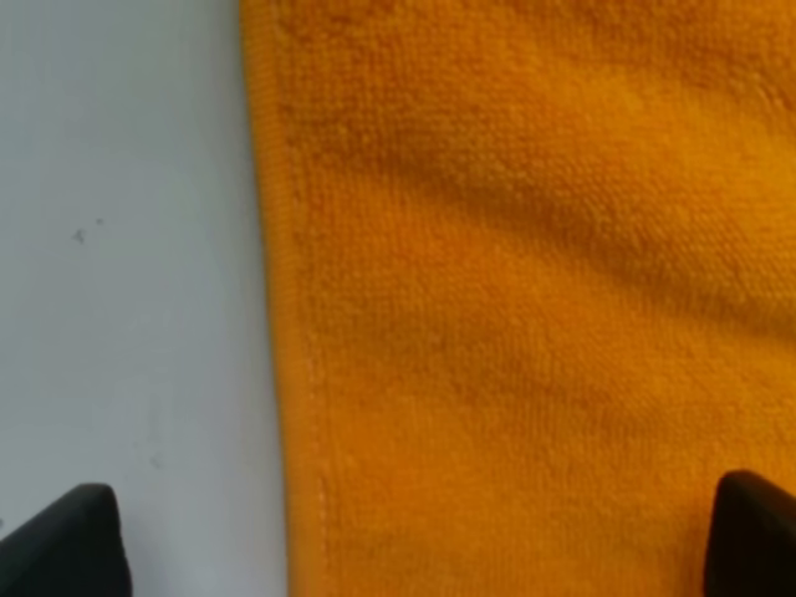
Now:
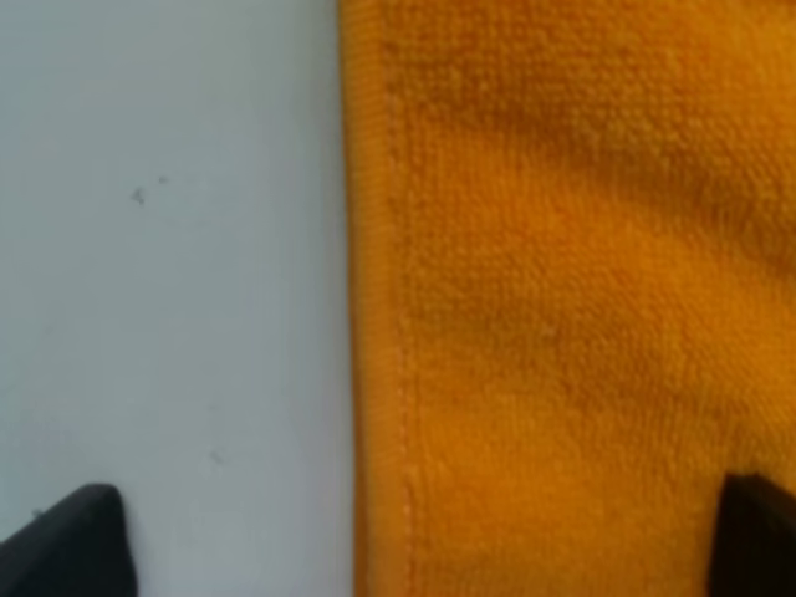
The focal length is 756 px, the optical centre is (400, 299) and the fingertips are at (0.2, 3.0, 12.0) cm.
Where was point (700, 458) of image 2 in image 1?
[574, 445]
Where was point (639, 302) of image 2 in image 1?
[508, 312]
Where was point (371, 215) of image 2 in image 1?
[279, 247]
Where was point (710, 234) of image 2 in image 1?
[563, 253]
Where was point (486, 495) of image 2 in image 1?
[391, 483]
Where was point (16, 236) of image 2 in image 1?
out of view
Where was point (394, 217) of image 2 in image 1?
[299, 248]
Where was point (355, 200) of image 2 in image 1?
[266, 235]
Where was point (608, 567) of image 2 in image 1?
[501, 543]
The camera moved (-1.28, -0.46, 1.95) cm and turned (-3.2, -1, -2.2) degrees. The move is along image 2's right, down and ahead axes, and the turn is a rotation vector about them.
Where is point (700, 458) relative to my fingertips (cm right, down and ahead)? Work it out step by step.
Same point in image 1: (574, 445)
Lens distortion: small
Corrected for the turn = (574, 445) rotated by (3.2, 1, 2.2) degrees = (581, 409)
Parallax in x = 581 − 700 = -119 px
Pixels from centre = 581 − 400 = 181 px
Depth = (focal length × move right − pixels from centre × move ahead) ÷ parallax = (756 × (-1.28) − 181 × 1.95) ÷ (-119) = (-967.68 − 352.95) ÷ (-119) = -1320.63 ÷ (-119) = 11.1 cm
Right of the camera = (x − centre x) × depth ÷ focal length = (700 − 400) × 11.1 ÷ 756 = 4.4 cm
Down from the camera = (y − centre y) × depth ÷ focal length = (458 − 299) × 11.1 ÷ 756 = 2.3 cm
From the fingertips = (right, down, depth) − fingertips = (4.4, 2.3, 11.1) − (0.2, 3.0, 12.0) = (4.2, -0.7, -0.9) cm
Between the fingers? maybe
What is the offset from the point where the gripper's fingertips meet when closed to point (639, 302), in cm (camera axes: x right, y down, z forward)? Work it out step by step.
Same point in image 1: (508, 312)
Lens distortion: small
Corrected for the turn = (508, 312) rotated by (3.2, 1, 2.2) degrees = (522, 274)
Parallax in x = 522 − 639 = -117 px
Pixels from centre = 522 − 400 = 122 px
Depth = (focal length × move right − pixels from centre × move ahead) ÷ parallax = (756 × (-1.28) − 122 × 1.95) ÷ (-117) = (-967.68 − 237.9) ÷ (-117) = -1205.58 ÷ (-117) = 10.3 cm
Right of the camera = (x − centre x) × depth ÷ focal length = (639 − 400) × 10.3 ÷ 756 = 3.3 cm
Down from the camera = (y − centre y) × depth ÷ focal length = (302 − 299) × 10.3 ÷ 756 = 0.0 cm
From the fingertips = (right, down, depth) − fingertips = (3.3, 0.0, 10.3) − (0.2, 3.0, 12.0) = (3.1, -3.0, -1.7) cm
Between the fingers? no
